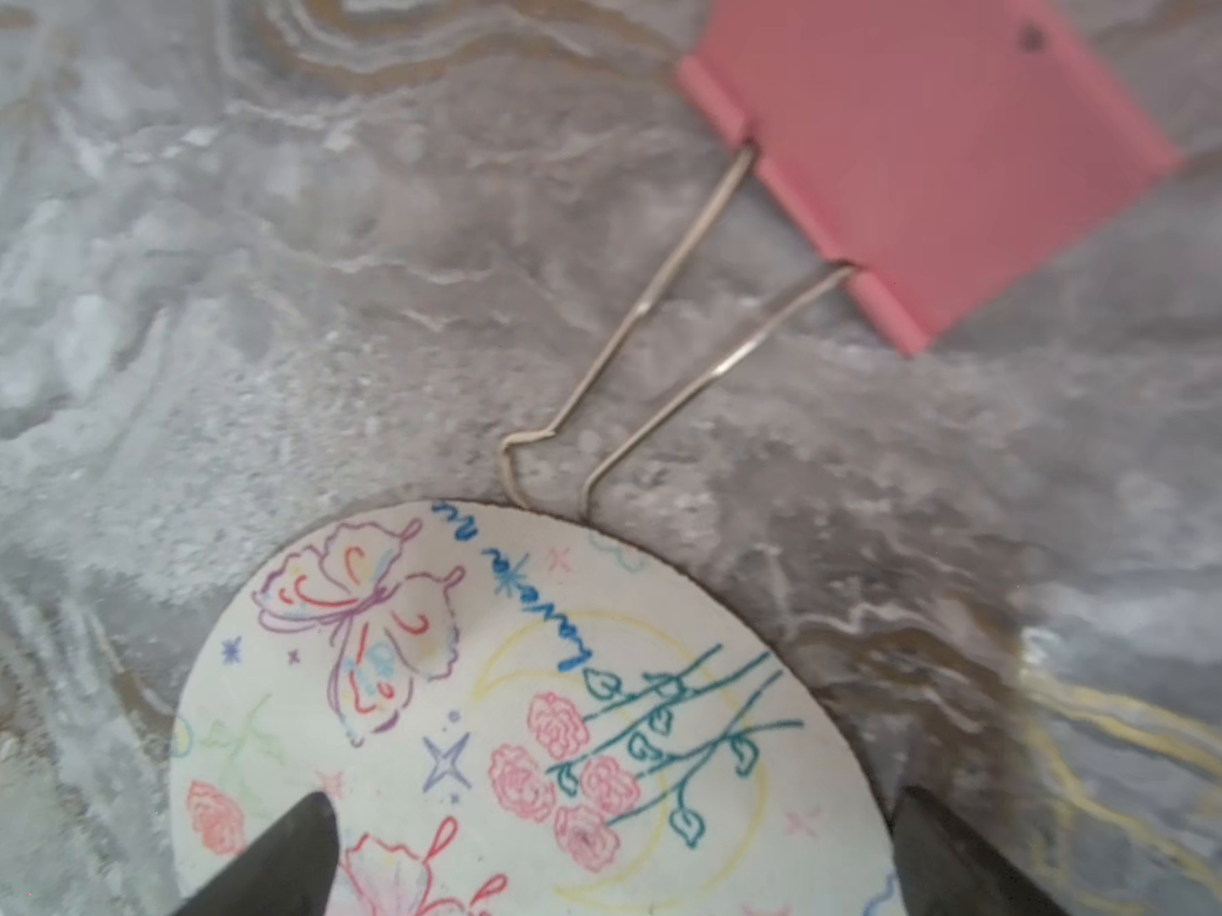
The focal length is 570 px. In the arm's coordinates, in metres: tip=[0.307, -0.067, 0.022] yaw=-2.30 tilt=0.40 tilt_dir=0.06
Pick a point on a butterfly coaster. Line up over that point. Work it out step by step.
Butterfly coaster: pixel (543, 749)
Where the gripper would land: (646, 779)
Error right in the image ≈ -0.021 m
Error up in the image ≈ 0.001 m
Image right, in the arm's axes = (cos(yaw), sin(yaw)) = (cos(-2.30), sin(-2.30)) = (-0.666, -0.746)
Image up, in the arm's axes = (-sin(yaw), cos(yaw)) = (0.746, -0.666)
Move = error right · image right + error up · image up = -0.021 · (-0.666, -0.746) + 0.001 · (0.746, -0.666) = (0.015, 0.015) m
Goal = tip + move = (0.307, -0.067) + (0.015, 0.015) = (0.322, -0.052) m
Length of the move = √(0.015² + 0.015²) = 0.021 m
Lined up before the move (within 0.02 m)? 0.021 ≥ 0.02, so no
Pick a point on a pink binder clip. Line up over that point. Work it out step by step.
Pink binder clip: pixel (930, 159)
Where the gripper would land: (646, 779)
Error right in the image ≈ 0.037 m
Error up in the image ≈ 0.094 m
Image right, in the arm's axes = (cos(yaw), sin(yaw)) = (cos(-2.30), sin(-2.30)) = (-0.666, -0.746)
Image up, in the arm's axes = (-sin(yaw), cos(yaw)) = (0.746, -0.666)
Move = error right · image right + error up · image up = 0.037 · (-0.666, -0.746) + 0.094 · (0.746, -0.666) = (0.045, -0.090) m
Goal = tip + move = (0.307, -0.067) + (0.045, -0.090) = (0.352, -0.157) m
Length of the move = √(0.045² + (-0.090)²) = 0.101 m
Lined up before the move (within 0.02 m)? 0.101 ≥ 0.02, so no
